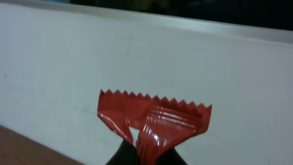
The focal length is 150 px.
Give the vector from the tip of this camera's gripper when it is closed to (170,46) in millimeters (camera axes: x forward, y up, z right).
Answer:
(156, 95, 42)

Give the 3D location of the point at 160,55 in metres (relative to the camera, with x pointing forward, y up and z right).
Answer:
(0.259, 0.046, 0.027)

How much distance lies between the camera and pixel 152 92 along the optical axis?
27.9 centimetres

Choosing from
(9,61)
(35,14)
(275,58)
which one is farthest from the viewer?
(9,61)

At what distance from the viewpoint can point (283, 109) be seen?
0.731 ft

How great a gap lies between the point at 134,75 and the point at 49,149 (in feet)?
1.112

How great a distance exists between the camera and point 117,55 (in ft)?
0.939

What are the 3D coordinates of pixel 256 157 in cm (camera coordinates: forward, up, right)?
(25.2, -13.0, 19.0)

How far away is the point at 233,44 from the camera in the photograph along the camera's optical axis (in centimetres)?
22.3

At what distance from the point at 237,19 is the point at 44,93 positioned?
1.513 feet

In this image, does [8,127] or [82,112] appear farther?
[8,127]

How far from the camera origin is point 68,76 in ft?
1.105

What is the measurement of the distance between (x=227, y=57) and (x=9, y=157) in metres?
0.532

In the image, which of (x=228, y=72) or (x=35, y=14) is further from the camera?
(x=35, y=14)

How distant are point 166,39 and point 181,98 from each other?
0.105 metres

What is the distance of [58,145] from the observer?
398mm

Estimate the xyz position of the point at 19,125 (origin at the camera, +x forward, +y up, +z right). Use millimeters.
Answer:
(431, -126, -370)

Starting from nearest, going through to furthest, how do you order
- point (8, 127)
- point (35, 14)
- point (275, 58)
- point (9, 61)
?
1. point (275, 58)
2. point (35, 14)
3. point (9, 61)
4. point (8, 127)

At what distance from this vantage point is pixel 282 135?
0.762 feet

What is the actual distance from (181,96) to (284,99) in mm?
149

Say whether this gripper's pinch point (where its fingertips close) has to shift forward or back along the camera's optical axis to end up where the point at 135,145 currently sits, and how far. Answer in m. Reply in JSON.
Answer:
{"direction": "back", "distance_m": 0.028}

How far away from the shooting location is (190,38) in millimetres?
239

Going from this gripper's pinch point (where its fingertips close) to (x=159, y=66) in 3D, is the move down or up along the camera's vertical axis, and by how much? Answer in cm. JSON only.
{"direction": "up", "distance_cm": 6.3}

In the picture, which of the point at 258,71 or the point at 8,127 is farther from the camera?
the point at 8,127

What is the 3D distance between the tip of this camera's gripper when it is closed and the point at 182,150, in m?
0.233

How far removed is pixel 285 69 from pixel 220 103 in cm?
9.9

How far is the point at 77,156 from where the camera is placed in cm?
38.3
